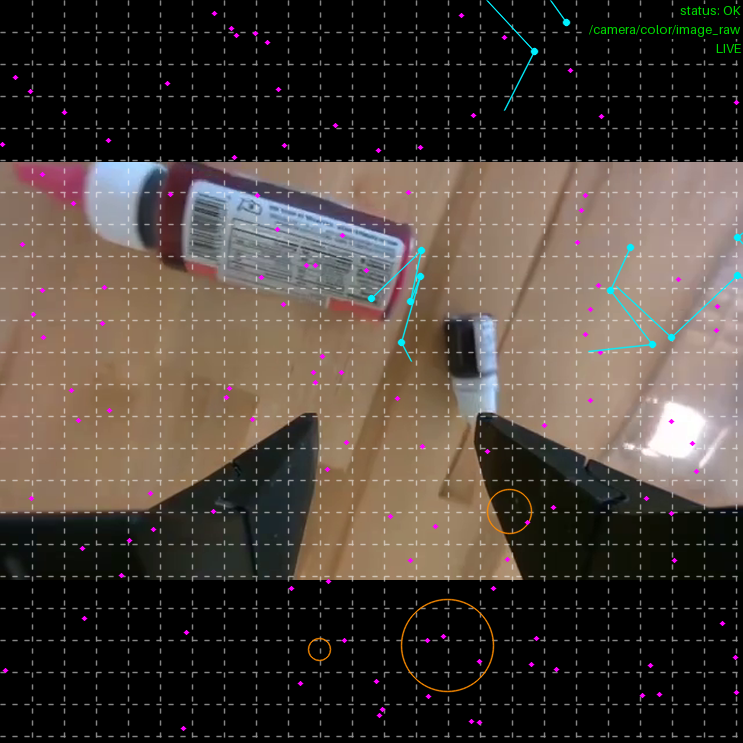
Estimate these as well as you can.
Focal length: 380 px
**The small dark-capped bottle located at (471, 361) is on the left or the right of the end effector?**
Right.

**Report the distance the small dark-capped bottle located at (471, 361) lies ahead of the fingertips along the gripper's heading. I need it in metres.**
About 0.042 m.

